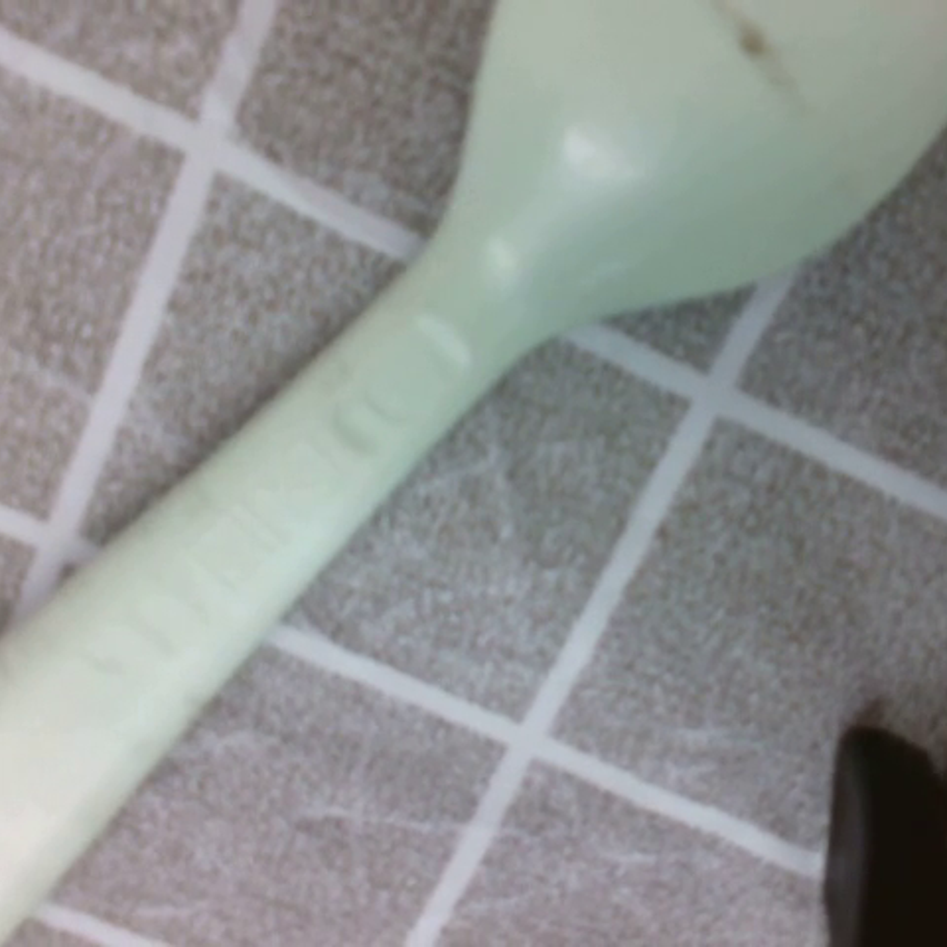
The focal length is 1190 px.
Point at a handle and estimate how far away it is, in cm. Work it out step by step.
Position in the image: (72, 709)
Edges: (123, 534), (253, 647)
Apparent span = √((253 - 123)² + (647 - 534)²) = 172 px
Real span ≈ 1.6 cm
Distance = focal length × real span / apparent span = 1190 × 1.6 / 172 = 11.1 cm
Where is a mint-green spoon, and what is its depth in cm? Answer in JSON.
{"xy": [667, 148], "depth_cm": 9.5}
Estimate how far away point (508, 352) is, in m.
0.10
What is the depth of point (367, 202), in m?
0.11
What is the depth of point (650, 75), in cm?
9.2
